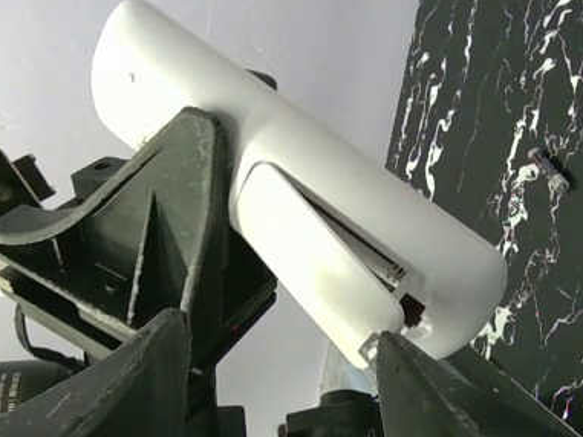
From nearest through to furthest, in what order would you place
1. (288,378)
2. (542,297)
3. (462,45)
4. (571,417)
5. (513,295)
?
(571,417), (542,297), (513,295), (462,45), (288,378)

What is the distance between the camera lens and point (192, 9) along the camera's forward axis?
0.632m

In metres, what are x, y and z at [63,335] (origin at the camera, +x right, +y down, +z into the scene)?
(-0.088, 0.045, 0.226)

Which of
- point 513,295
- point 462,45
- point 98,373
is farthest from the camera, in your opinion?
point 462,45

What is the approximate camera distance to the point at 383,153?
2.335 ft

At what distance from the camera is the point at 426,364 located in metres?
0.116

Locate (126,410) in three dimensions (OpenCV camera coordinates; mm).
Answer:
(-27, 32, 96)

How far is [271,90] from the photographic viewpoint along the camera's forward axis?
0.574 feet

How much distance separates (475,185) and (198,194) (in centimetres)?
39.3

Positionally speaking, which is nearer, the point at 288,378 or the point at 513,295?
the point at 513,295

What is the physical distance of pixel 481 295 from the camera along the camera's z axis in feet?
0.495

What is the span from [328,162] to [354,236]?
0.069 feet

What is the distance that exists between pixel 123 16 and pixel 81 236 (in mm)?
78

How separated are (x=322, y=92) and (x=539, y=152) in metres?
0.299

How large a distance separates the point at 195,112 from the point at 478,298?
0.089 m

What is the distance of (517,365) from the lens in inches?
17.45

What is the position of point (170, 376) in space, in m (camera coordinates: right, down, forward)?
(-0.027, 0.036, 0.132)

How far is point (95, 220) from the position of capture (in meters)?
0.208

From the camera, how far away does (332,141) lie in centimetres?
16.7

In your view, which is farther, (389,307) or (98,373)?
(389,307)

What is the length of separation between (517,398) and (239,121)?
0.365 meters

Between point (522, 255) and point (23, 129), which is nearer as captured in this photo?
point (522, 255)

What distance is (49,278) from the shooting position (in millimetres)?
216
